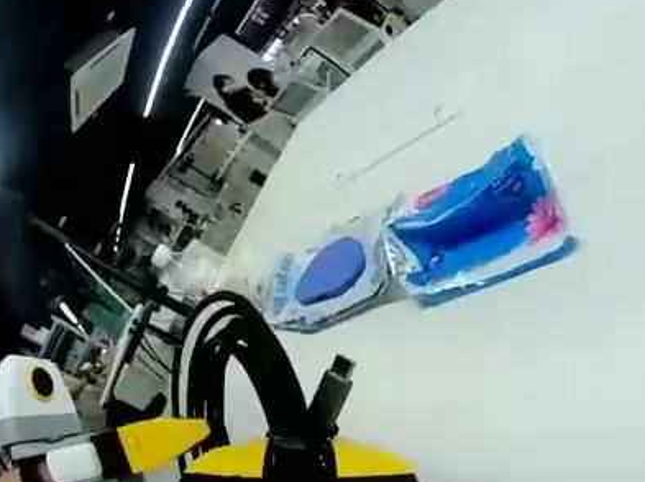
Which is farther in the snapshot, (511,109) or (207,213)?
(207,213)

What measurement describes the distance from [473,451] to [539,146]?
0.728 feet

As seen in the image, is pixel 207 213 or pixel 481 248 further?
pixel 207 213

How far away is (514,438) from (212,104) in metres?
6.182

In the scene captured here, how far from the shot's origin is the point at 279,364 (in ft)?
0.398

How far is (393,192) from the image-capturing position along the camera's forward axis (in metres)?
0.380

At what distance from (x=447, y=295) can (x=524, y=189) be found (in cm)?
9.3

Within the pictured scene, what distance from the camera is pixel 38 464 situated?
0.374 ft

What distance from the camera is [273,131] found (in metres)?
3.799

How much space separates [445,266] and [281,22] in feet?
12.333

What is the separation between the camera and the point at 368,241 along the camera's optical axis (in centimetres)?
34.2

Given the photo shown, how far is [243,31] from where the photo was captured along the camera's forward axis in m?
3.292

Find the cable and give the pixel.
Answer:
[242, 377]

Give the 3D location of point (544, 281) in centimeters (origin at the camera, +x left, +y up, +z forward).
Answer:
(-13.1, -1.9, 17.2)

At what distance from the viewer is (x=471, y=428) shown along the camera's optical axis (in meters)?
0.155

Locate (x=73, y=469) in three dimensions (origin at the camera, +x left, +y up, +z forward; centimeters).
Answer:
(13.0, -11.7, 11.6)

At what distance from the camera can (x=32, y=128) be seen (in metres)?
2.398

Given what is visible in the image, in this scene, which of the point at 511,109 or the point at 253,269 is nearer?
the point at 511,109
